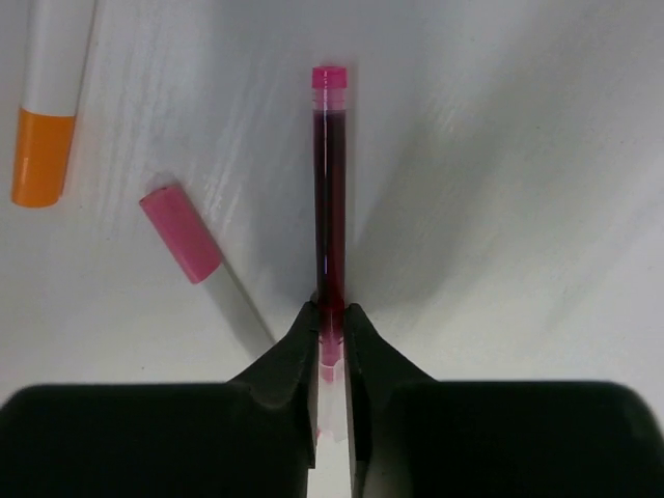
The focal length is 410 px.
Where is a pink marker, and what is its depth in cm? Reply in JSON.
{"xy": [176, 220], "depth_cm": 12.9}
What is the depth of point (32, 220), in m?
0.13
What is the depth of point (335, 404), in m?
0.17
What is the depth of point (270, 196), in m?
0.13
